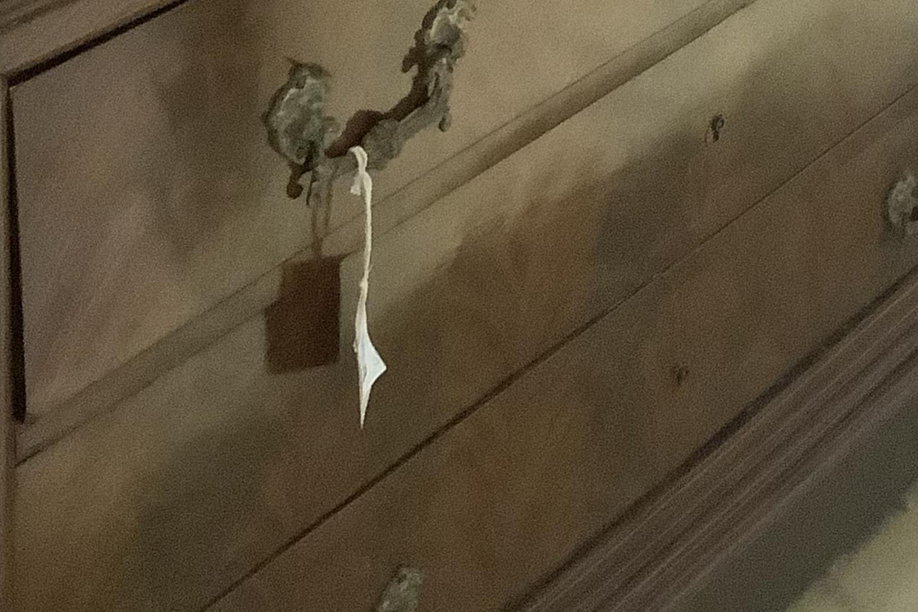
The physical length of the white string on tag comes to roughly 0.14 meters.
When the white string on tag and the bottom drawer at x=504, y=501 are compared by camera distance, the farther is the bottom drawer.
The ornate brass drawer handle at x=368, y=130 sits 1.71 meters from the camera.
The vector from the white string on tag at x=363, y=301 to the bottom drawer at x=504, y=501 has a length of 0.31 meters.
